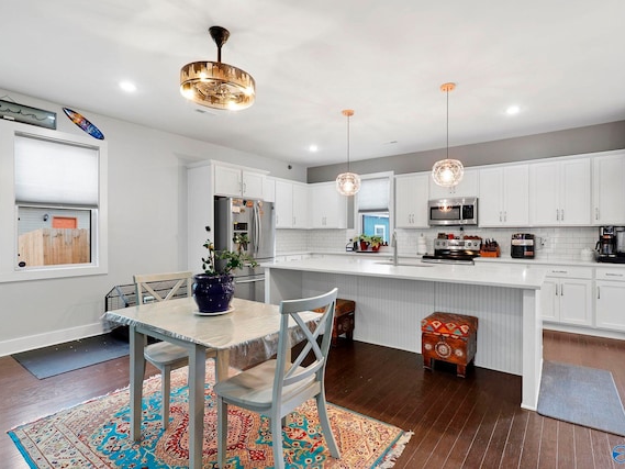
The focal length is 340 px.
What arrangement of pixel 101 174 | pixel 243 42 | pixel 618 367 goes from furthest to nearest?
pixel 101 174 → pixel 618 367 → pixel 243 42

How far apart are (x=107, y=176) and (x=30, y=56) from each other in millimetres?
1589

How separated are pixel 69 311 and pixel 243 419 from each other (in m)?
2.92

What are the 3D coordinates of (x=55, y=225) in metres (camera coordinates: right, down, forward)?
(-2.92, -0.10, 4.03)

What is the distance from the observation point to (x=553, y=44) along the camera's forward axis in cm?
247

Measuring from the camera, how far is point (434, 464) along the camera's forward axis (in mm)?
1823

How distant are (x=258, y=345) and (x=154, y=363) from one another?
174cm

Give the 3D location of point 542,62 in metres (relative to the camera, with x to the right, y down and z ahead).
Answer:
(1.90, -1.42, 2.73)

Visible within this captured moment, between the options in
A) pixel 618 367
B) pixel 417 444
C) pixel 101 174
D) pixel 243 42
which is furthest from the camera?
pixel 101 174

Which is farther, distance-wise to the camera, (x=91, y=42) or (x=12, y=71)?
(x=12, y=71)

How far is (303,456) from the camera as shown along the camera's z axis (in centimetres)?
190

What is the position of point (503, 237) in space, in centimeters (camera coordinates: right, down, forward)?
(288, 5, 500)

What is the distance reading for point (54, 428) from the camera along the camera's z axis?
7.36ft

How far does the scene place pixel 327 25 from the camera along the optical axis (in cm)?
234

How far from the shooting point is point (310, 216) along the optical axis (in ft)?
22.8

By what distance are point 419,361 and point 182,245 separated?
3577 mm

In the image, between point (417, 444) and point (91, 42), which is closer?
point (417, 444)

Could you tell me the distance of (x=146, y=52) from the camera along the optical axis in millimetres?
2720

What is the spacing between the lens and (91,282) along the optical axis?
4.19 m

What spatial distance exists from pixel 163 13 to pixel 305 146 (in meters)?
3.44

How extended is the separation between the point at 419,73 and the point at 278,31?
1302mm

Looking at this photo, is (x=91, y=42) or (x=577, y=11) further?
(x=91, y=42)

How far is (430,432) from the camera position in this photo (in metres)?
2.11
